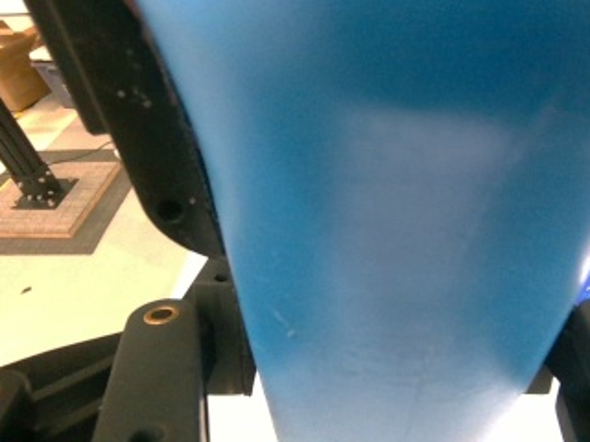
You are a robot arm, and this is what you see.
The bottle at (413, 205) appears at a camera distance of 45mm.
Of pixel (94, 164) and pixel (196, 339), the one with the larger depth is pixel (94, 164).
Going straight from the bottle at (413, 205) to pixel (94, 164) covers 2313mm.
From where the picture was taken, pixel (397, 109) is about 38mm away.
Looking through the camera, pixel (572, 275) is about 53mm away.
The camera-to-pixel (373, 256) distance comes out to 50mm.
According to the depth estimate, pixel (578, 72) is 35mm from the camera.
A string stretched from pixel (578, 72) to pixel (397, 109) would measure 17mm.
